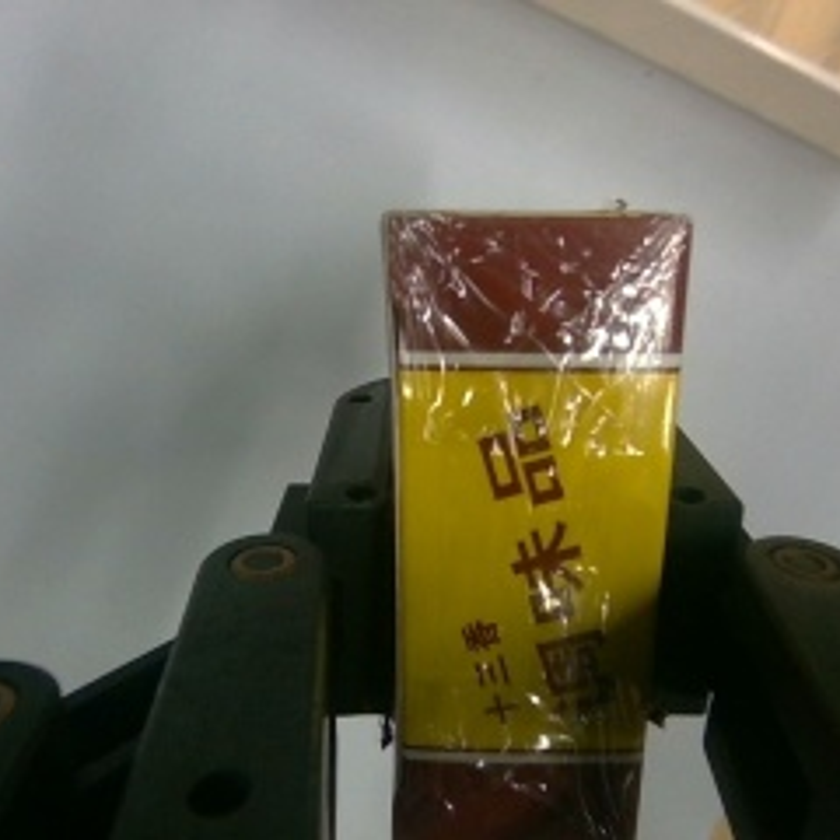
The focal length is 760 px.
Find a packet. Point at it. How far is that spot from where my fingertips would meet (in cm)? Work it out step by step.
Where the fingertips would meet: at (485, 470), depth ≈ 11.4 cm
Packet: at (537, 299), depth ≈ 7.2 cm
Ahead = object depth - fingertip depth = 7.2 - 11.4 = -4.2 cm
Right of the fingertips ≈ 0.1 cm
Down from the fingertips ≈ -1.9 cm
Distance = √(ahead² + right² + down²) = √((-4.2)² + 0.1² + (-1.9)²) = 4.6 cm
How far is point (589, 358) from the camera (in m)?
0.073
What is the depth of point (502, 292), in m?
0.071
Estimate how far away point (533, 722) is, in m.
0.078
